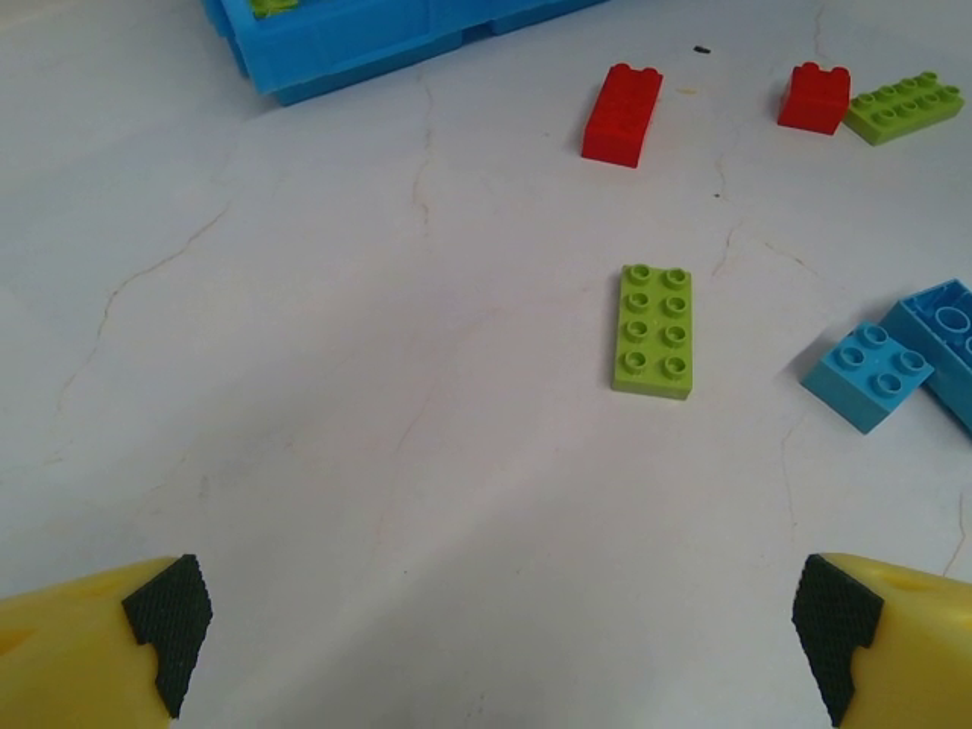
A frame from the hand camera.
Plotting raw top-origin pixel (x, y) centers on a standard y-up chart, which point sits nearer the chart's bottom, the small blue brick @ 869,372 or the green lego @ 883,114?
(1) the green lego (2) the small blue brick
(1)
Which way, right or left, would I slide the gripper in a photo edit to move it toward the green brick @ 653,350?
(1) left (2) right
(2)
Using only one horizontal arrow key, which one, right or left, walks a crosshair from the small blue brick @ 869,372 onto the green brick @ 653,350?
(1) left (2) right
(1)
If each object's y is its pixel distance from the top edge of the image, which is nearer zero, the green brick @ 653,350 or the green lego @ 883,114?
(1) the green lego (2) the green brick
(1)
